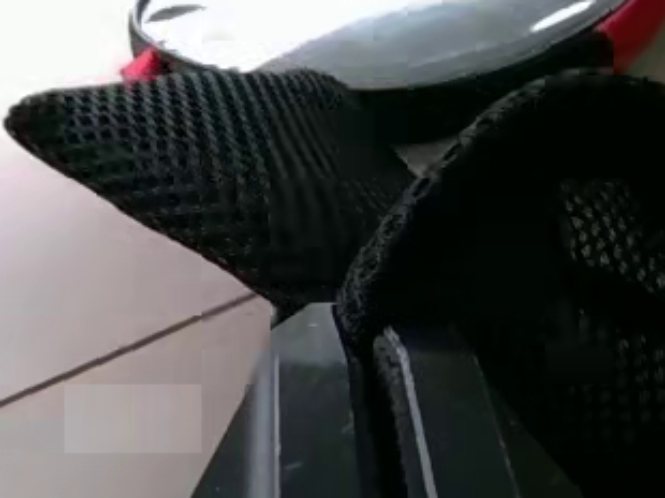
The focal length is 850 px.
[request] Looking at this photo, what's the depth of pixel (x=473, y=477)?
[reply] About 6.3 centimetres
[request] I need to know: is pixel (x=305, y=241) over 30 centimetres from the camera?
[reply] No
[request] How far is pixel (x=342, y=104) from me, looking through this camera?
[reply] About 15.9 centimetres
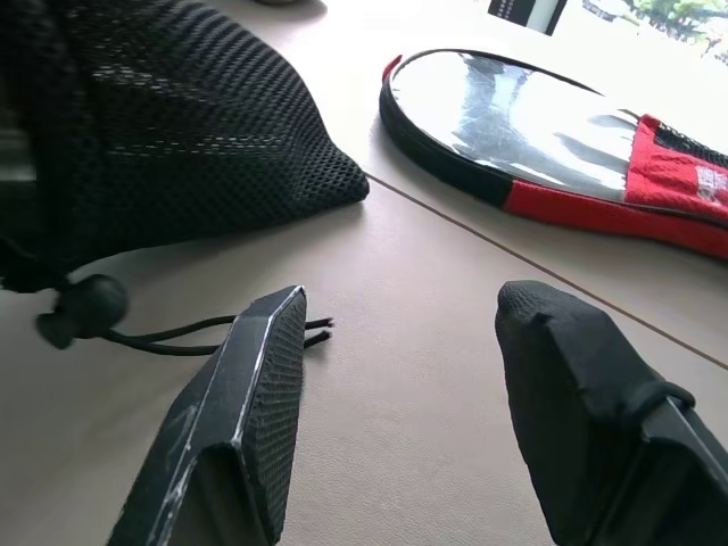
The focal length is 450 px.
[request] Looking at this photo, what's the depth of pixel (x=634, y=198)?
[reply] About 20.6 centimetres
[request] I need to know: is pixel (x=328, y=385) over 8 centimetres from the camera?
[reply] Yes
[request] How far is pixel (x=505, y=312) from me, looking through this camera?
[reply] About 9.1 centimetres
